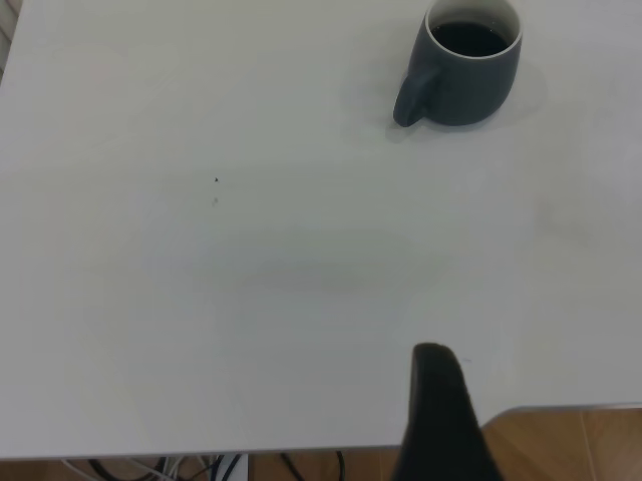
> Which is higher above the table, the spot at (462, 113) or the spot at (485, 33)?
spot at (485, 33)
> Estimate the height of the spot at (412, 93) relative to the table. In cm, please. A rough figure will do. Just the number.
6
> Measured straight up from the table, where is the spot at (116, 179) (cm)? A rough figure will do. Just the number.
0
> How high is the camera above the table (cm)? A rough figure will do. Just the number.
46
